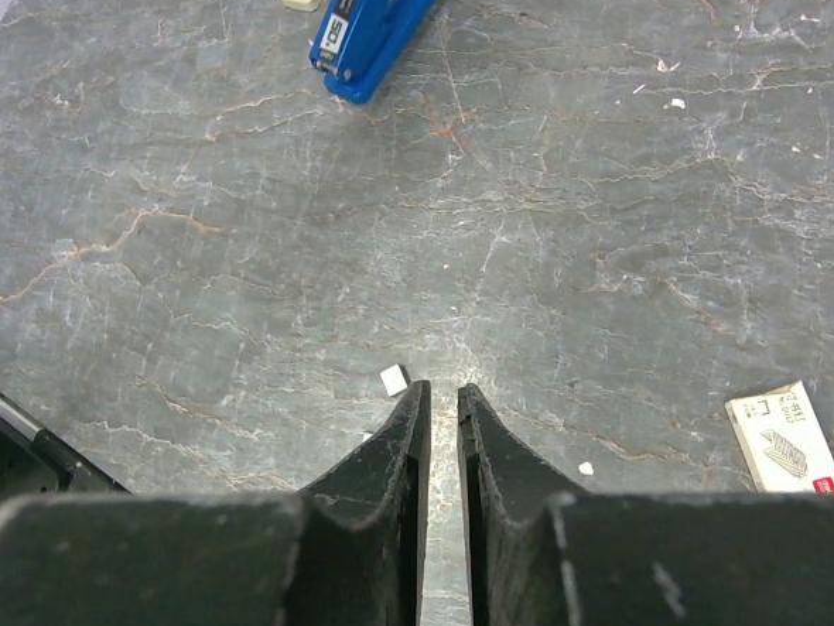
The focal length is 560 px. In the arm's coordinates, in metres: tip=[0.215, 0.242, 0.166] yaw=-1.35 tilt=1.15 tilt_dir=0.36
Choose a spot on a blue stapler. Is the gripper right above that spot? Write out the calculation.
Blue stapler: pixel (369, 26)
Going straight down, the gripper lands at: (535, 431)
Gap right in the picture: about -0.075 m
Gap up in the picture: about 0.229 m
Picture right, in the arm's axes = (cos(yaw), sin(yaw)) = (cos(-1.35), sin(-1.35)) = (0.219, -0.976)
Picture up, in the arm's axes = (-sin(yaw), cos(yaw)) = (0.976, 0.219)
Move = gap right * picture right + gap up * picture up = -0.075 * (0.219, -0.976) + 0.229 * (0.976, 0.219) = (0.207, 0.123) m
New position = tip + move = (0.215, 0.242) + (0.207, 0.123) = (0.422, 0.365) m
Length of the move = sqrt(0.207^2 + 0.123^2) = 0.241 m
Lined up (within 0.02 m)? 0.241 >= 0.02, so no
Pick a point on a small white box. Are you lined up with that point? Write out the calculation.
Small white box: pixel (778, 427)
Going straight down, the gripper lands at: (535, 431)
Gap right in the picture: about 0.110 m
Gap up in the picture: about -0.003 m
Picture right, in the arm's axes = (cos(yaw), sin(yaw)) = (cos(-1.35), sin(-1.35)) = (0.219, -0.976)
Picture up, in the arm's axes = (-sin(yaw), cos(yaw)) = (0.976, 0.219)
Move = gap right * picture right + gap up * picture up = 0.110 * (0.219, -0.976) + (-0.003) * (0.976, 0.219) = (0.021, -0.108) m
New position = tip + move = (0.215, 0.242) + (0.021, -0.108) = (0.236, 0.134) m
Length of the move = sqrt(0.021^2 + (-0.108)^2) = 0.110 m
Lined up (within 0.02 m)? 0.110 >= 0.02, so no
